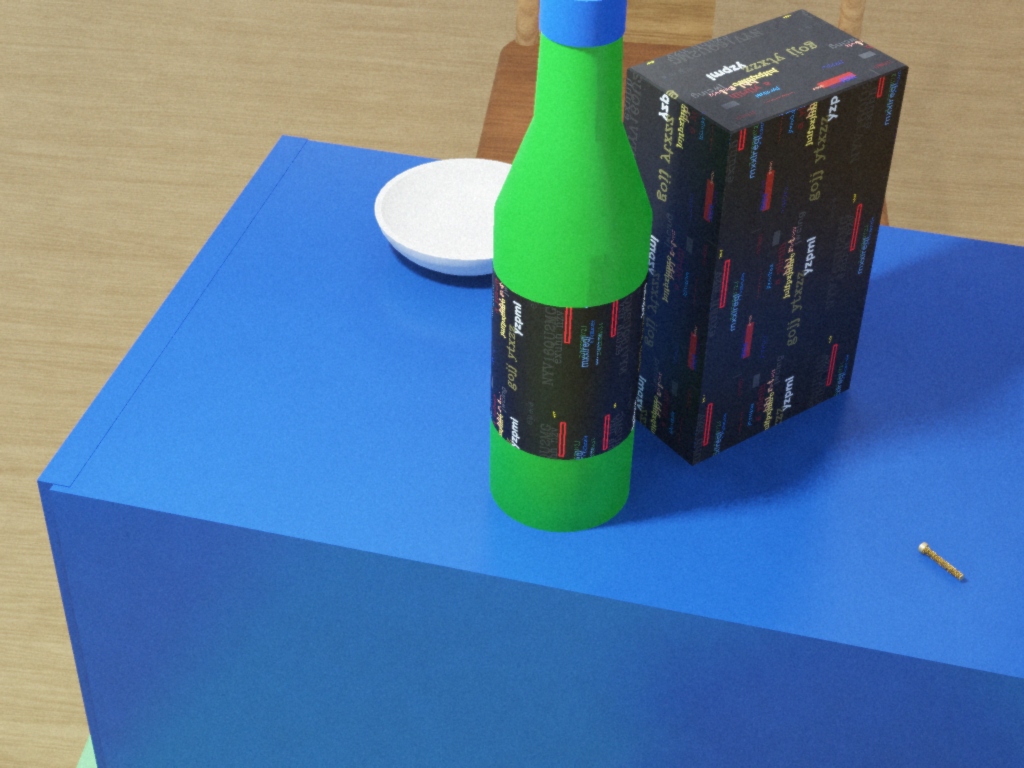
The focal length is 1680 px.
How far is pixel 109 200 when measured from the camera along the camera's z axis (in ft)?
8.477

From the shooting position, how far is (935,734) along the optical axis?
2.195 ft

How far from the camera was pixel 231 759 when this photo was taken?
0.796m

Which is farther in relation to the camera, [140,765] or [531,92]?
[531,92]

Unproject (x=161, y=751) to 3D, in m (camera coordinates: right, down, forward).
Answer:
(-0.168, 0.176, 0.806)

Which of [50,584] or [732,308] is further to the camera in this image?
[50,584]

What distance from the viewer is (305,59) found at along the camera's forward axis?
2.952 m

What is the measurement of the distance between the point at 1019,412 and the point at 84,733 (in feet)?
4.165

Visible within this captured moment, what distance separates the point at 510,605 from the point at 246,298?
0.230 meters

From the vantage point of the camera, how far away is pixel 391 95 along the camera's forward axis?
112.51 inches

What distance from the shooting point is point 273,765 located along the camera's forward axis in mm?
790

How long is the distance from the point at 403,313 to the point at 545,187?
0.222 m

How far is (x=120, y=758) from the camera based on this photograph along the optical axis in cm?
81.8

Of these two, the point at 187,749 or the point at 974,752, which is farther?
the point at 187,749

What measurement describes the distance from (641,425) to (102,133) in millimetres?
2159

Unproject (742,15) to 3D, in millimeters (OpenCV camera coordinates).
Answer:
(428, -684, 3120)

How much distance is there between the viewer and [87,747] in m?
0.979
